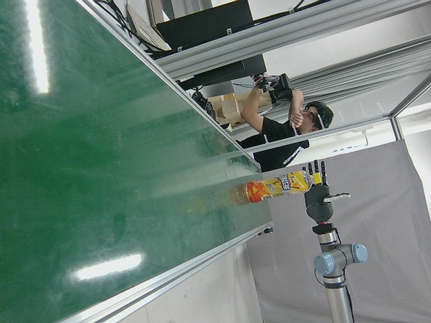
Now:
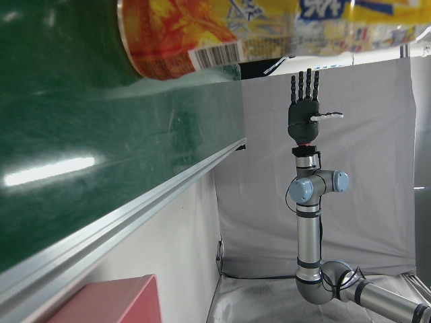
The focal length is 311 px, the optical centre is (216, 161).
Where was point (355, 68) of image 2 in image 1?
[358, 153]
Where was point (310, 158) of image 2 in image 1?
[329, 234]
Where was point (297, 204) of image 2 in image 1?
[324, 276]
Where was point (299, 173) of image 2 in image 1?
[322, 249]
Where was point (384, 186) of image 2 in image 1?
[409, 255]
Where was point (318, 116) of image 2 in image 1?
[329, 198]
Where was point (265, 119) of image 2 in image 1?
[288, 204]
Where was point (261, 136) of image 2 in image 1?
[287, 219]
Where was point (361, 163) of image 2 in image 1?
[383, 236]
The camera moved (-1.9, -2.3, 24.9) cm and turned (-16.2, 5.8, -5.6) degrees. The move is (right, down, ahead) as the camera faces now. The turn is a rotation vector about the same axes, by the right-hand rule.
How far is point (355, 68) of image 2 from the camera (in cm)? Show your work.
In image 1: (358, 153)
Lens distortion: small
Corrected for the turn = (358, 153) rotated by (16.2, -5.8, 5.6) degrees = (331, 77)
Parallax in x = 331 − 355 = -24 px
Pixels from centre = 331 − 216 = 115 px
Depth = (focal length × move right − pixels from centre × move ahead) ÷ parallax = (311 × (-1.9) − 115 × 24.9) ÷ (-24) = (-590.9 − 2863.5) ÷ (-24) = -3454.4 ÷ (-24) = 143.9 cm
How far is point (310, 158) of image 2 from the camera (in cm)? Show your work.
In image 1: (329, 234)
Lens distortion: small
Corrected for the turn = (329, 234) rotated by (16.2, -5.8, 5.6) degrees = (289, 153)
Parallax in x = 289 − 310 = -21 px
Pixels from centre = 289 − 216 = 73 px
Depth = (focal length × move right − pixels from centre × move ahead) ÷ parallax = (311 × (-1.9) − 73 × 24.9) ÷ (-21) = (-590.9 − 1817.7) ÷ (-21) = -2408.6 ÷ (-21) = 114.7 cm
